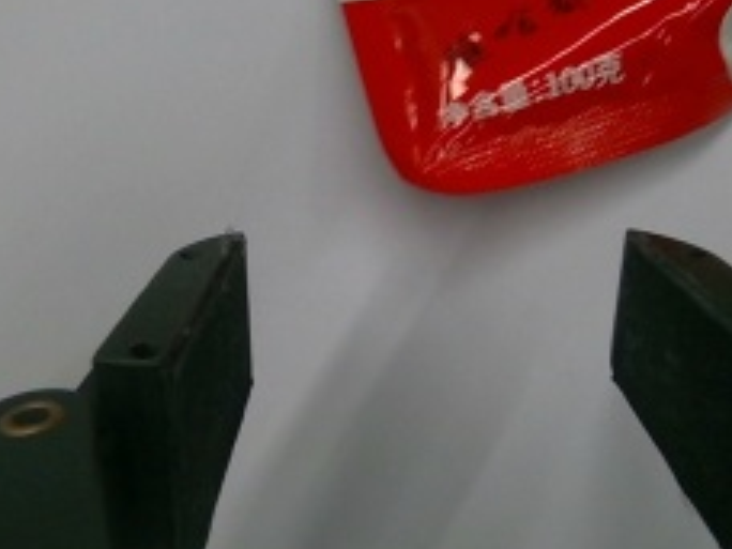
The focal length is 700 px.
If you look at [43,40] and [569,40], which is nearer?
[569,40]

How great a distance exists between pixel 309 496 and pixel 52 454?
0.072m

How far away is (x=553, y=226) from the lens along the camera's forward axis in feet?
0.476

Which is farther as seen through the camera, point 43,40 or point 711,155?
point 43,40

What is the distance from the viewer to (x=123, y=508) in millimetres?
71

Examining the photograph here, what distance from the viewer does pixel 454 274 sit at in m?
0.142

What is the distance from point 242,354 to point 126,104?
0.314 ft

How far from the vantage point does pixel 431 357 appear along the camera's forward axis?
13.5 centimetres

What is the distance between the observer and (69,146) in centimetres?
16.2

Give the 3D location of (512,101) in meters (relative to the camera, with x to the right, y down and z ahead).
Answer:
(0.028, -0.034, 0.134)

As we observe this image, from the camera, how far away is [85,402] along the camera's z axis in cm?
6.8

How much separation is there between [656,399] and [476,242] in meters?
0.061

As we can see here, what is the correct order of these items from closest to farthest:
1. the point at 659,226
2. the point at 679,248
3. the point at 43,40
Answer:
the point at 679,248 < the point at 659,226 < the point at 43,40

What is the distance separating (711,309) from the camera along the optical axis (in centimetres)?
7.8

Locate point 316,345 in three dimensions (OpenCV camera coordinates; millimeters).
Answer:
(-10, 14, 138)

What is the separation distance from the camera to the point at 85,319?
0.472ft

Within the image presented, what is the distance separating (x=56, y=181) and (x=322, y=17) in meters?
0.076

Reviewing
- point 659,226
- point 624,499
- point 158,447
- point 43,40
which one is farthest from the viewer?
point 43,40

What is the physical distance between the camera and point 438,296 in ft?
0.461

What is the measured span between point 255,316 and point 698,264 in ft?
0.277

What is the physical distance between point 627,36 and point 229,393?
103mm

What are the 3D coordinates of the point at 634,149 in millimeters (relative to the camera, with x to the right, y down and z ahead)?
(54, -25, 140)

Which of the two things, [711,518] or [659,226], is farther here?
[659,226]
